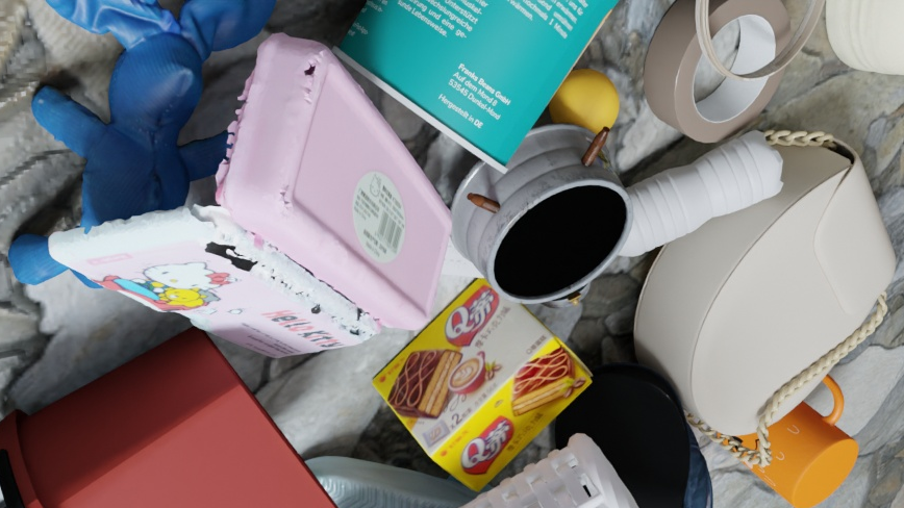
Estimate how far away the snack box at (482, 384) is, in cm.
60.2
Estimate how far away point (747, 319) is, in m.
0.66
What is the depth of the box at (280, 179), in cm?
44.2
